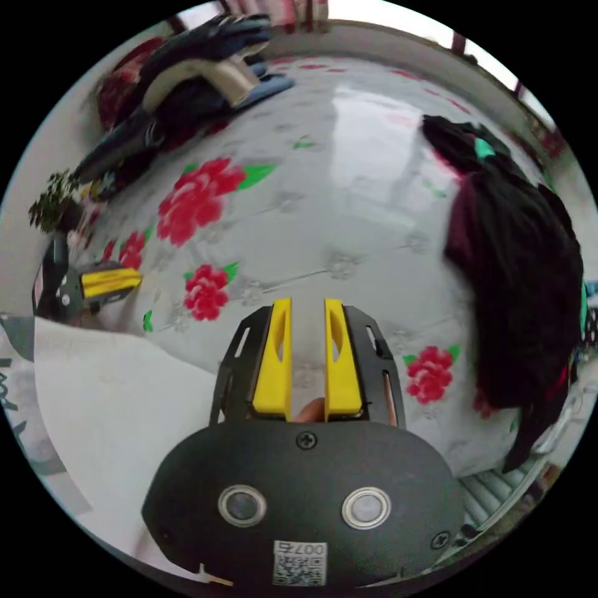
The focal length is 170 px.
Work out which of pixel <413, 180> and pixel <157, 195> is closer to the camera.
pixel <413, 180>
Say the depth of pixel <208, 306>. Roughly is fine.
25 centimetres
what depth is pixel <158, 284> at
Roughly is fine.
27 centimetres
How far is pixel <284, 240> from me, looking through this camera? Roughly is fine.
24 centimetres
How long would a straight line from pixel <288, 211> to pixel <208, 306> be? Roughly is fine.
19 centimetres
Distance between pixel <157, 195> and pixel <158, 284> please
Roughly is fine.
27 centimetres
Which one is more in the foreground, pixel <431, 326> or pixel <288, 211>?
pixel <431, 326>
